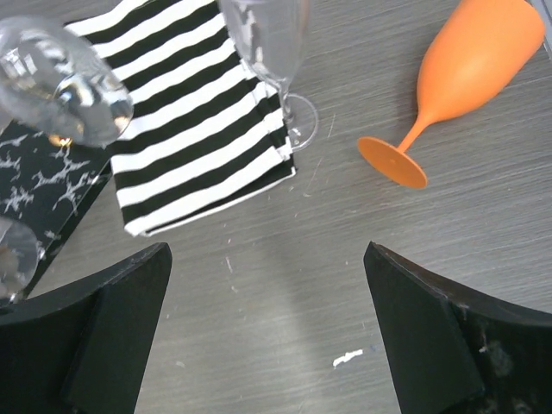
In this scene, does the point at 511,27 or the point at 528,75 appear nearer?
the point at 511,27

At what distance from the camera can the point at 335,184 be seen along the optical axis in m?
0.357

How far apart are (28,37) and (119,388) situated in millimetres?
205

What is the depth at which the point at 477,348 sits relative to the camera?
70mm

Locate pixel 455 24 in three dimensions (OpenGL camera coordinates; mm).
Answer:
(167, 168, -302)

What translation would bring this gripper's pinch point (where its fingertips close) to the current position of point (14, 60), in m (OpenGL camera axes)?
(-0.149, 0.106, -0.048)

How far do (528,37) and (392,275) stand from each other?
29.7 centimetres

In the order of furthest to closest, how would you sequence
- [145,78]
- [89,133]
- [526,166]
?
[145,78] > [526,166] > [89,133]

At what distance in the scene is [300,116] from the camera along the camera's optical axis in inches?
14.68

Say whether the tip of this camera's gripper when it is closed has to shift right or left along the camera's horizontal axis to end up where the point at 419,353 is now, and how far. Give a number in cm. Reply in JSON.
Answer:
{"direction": "right", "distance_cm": 4.5}

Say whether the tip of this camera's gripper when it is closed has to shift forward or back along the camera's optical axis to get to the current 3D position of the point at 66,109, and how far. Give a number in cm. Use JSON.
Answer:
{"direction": "forward", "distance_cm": 8.5}

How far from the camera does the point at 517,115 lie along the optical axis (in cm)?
34.5

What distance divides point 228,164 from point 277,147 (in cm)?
5.7

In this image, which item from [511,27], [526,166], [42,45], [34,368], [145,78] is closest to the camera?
[34,368]

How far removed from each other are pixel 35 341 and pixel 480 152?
391mm

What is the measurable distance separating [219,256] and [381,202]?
0.586 feet

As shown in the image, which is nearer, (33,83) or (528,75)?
(33,83)

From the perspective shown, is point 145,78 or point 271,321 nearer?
point 271,321

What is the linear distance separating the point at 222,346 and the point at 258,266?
0.088 metres

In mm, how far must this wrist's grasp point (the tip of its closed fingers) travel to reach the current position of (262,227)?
211

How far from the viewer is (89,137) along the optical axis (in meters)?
0.264

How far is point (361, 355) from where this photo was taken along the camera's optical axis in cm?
32.8

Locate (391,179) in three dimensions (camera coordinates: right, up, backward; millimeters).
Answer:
(124, 32, -350)

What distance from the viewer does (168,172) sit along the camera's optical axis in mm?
372

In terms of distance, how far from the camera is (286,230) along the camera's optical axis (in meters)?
0.356

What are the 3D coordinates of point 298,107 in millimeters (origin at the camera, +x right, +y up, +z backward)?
(30, 115, -375)

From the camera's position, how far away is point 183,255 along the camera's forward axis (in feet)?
1.200
